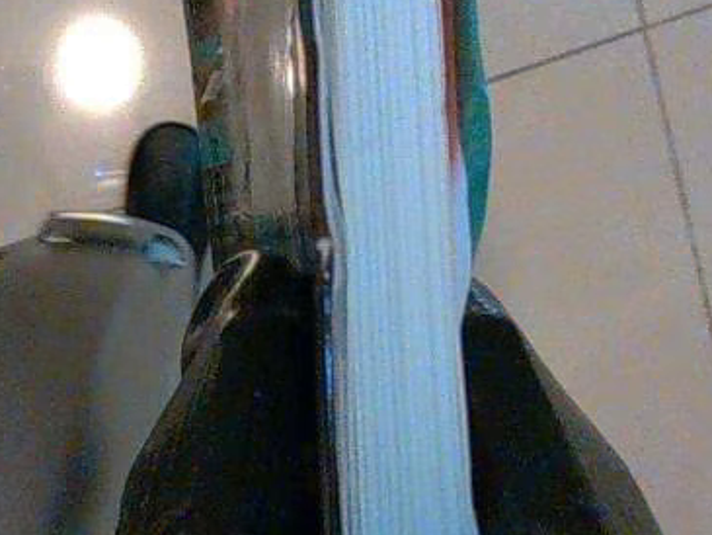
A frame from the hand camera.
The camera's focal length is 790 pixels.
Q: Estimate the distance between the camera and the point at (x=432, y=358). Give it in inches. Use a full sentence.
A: The point at (x=432, y=358) lies at roughly 2.6 inches from the camera.
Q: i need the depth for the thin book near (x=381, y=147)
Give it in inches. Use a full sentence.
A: The thin book near (x=381, y=147) has a depth from the camera of 2.6 inches.
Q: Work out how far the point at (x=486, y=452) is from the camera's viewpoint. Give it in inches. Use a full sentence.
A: The point at (x=486, y=452) sits 2.5 inches from the camera.
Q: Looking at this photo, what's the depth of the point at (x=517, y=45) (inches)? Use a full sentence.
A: Seen from the camera, the point at (x=517, y=45) lies at a depth of 25.7 inches.
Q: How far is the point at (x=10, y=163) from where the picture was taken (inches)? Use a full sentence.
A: The point at (x=10, y=163) is at a depth of 23.4 inches.
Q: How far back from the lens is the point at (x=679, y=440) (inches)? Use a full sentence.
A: The point at (x=679, y=440) is at a depth of 30.2 inches.
